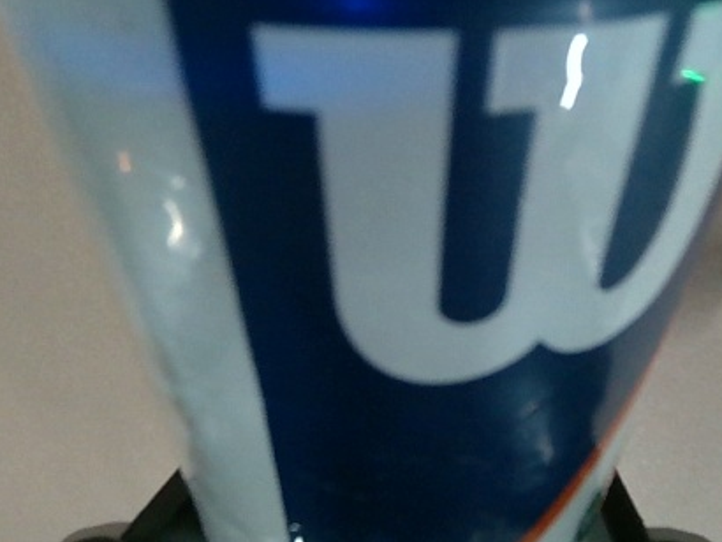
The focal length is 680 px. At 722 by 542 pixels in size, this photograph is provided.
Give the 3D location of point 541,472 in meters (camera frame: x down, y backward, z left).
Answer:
(0.036, -0.121, -0.032)

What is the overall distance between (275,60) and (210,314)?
3.9 cm

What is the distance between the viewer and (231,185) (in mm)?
95

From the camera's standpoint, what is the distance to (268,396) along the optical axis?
104mm

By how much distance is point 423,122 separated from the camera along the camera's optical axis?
9.0 cm

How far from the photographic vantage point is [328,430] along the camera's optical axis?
104 mm

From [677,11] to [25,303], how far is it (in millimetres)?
156

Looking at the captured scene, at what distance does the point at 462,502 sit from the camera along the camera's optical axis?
4.36 inches

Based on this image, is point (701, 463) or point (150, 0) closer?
point (150, 0)

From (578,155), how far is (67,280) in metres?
0.121

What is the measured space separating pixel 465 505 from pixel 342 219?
0.173ft

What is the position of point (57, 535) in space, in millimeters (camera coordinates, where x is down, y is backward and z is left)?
(94, -260, 107)

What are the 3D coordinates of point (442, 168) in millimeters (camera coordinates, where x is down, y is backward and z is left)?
(-14, -93, -11)

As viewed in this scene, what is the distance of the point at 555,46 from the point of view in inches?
3.59

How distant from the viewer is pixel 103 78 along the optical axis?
4.08 inches

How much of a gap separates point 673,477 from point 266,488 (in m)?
0.121

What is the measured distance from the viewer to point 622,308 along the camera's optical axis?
12.6 cm

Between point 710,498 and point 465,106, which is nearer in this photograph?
point 465,106

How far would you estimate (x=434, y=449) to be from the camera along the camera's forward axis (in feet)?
0.346

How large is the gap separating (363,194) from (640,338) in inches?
2.92

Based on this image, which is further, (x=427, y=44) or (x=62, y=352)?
(x=62, y=352)
